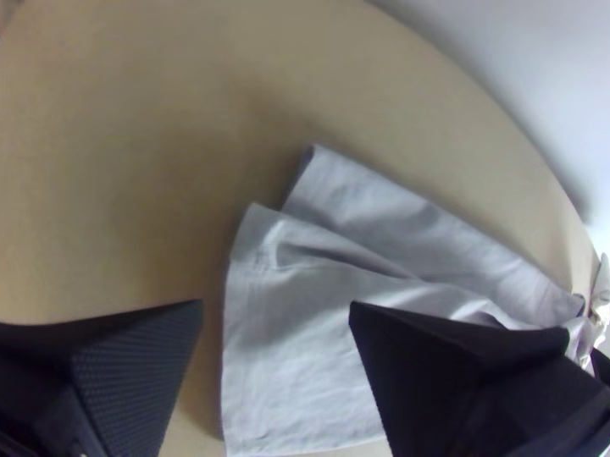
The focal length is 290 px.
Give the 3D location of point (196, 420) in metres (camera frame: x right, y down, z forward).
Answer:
(-0.074, 0.139, 0.166)

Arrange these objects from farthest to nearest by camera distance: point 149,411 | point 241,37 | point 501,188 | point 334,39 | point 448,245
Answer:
point 501,188, point 448,245, point 334,39, point 241,37, point 149,411

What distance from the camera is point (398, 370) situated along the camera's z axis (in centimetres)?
7.4

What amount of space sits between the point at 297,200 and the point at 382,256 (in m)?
0.070

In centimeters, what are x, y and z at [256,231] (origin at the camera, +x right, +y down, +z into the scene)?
(-2.7, 0.2, 15.9)

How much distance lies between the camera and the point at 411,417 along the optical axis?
0.065 metres

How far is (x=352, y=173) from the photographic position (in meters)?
0.181

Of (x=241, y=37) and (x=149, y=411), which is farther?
(x=241, y=37)

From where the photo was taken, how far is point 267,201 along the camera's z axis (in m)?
0.177

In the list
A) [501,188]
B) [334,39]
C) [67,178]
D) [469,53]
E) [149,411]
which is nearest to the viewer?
[149,411]

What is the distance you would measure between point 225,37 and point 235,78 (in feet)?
0.114

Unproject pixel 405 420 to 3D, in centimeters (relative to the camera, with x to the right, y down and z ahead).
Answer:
(3.1, 5.5, 6.8)

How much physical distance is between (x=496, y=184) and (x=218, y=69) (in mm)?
269

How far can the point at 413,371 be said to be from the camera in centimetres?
6.8

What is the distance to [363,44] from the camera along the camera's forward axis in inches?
7.73

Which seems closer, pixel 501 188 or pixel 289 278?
pixel 289 278

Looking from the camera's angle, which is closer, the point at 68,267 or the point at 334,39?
the point at 68,267

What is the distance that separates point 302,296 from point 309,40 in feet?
0.584

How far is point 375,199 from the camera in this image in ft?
0.625

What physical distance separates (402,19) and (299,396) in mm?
435

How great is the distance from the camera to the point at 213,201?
0.167 metres

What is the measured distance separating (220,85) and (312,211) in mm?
99

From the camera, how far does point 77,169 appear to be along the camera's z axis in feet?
0.452
